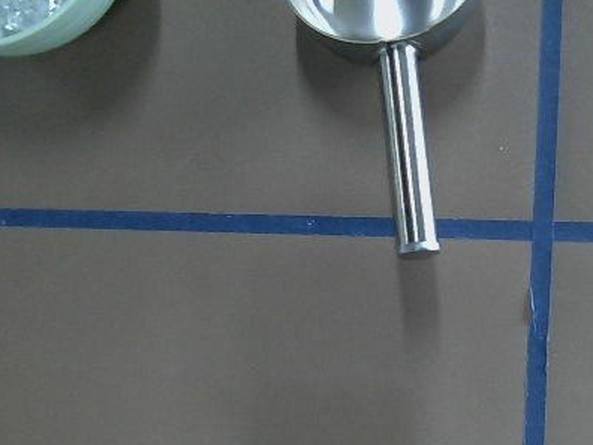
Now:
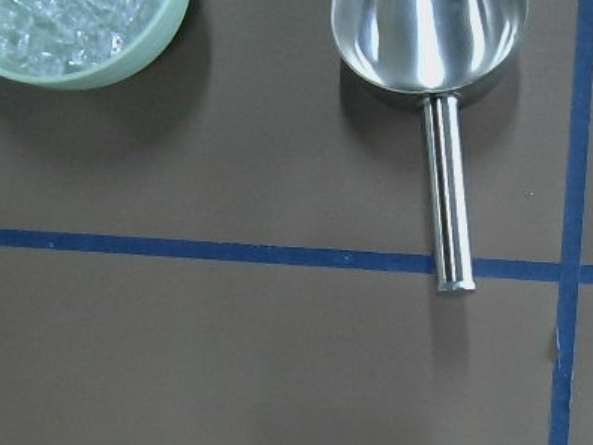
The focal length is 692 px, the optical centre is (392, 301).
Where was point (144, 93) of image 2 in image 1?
[91, 58]
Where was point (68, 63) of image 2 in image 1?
[4, 27]
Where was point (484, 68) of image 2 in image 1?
[444, 14]
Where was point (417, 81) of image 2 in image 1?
[372, 31]
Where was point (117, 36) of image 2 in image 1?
out of view
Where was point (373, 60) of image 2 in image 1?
[326, 11]
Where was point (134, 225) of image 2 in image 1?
[87, 197]
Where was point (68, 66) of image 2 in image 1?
[5, 30]
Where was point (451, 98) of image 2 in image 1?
[409, 47]
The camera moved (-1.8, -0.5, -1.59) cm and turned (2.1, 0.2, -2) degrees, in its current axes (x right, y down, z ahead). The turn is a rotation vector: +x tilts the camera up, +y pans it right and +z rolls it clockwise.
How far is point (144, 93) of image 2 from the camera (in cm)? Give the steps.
Same point in image 1: (91, 58)
Lens distortion: small
Without the rotation = (91, 58) rotated by (-2.1, -0.2, 2) degrees = (100, 76)
Shift in x = 100 − 144 = -44 px
Pixels from centre = 100 − 392 = -292 px
Depth = (focal length × move right − pixels from centre × move ahead) / shift = (692 × (-1.8) − (-292) × (-1.59)) / (-44) = (-1245.6 − 464.28) / (-44) = -1709.88 / (-44) = 38.9 cm
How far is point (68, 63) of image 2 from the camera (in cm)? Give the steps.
Same point in image 1: (4, 27)
Lens distortion: small
Without the rotation = (4, 27) rotated by (-2.1, -0.2, 2) degrees = (16, 42)
Shift in x = 16 − 68 = -52 px
Pixels from centre = 16 − 392 = -376 px
Depth = (focal length × move right − pixels from centre × move ahead) / shift = (692 × (-1.8) − (-376) × (-1.59)) / (-52) = (-1245.6 − 597.84) / (-52) = -1843.44 / (-52) = 35.5 cm
